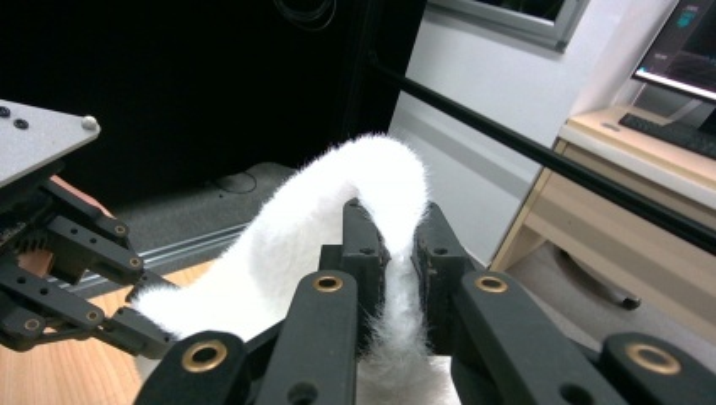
**Question:** Pixel 367,54: more than 0.55 meters from the lens or not?
**Answer:** yes

**Question:** If I drew a straight line from pixel 598,24 to pixel 612,19, how long would it be?
**Answer:** 0.03 meters

**Question:** Distance from camera to pixel 218,115 minus distance to pixel 598,24: what is it?
**Answer:** 0.49 meters

**Question:** Distance of pixel 632,100 from the lens?
**Answer:** 1.55 meters

**Question:** What's the length of the vector from pixel 519,269 to pixel 632,100?
**Answer:** 0.87 meters

**Question:** Depth ordering question: pixel 519,269 in front of pixel 68,237 relative to the camera?
**Answer:** no

**Question:** Checking: how far is pixel 367,54 from pixel 68,237?
**Answer:** 1.23 meters

